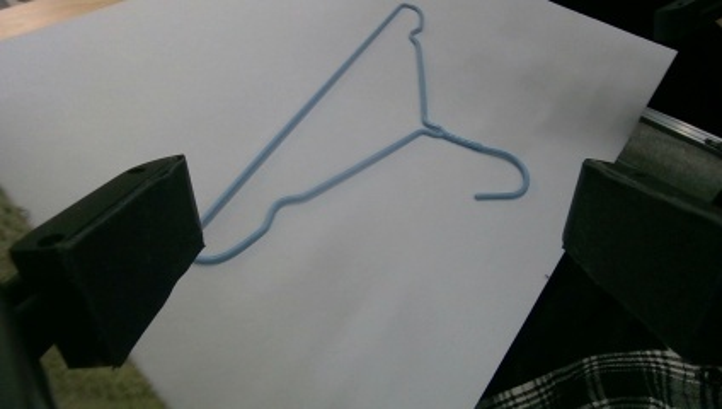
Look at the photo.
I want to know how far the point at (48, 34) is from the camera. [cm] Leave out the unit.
35.3
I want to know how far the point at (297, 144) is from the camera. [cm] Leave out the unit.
30.5
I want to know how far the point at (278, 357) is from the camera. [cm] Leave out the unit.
20.9
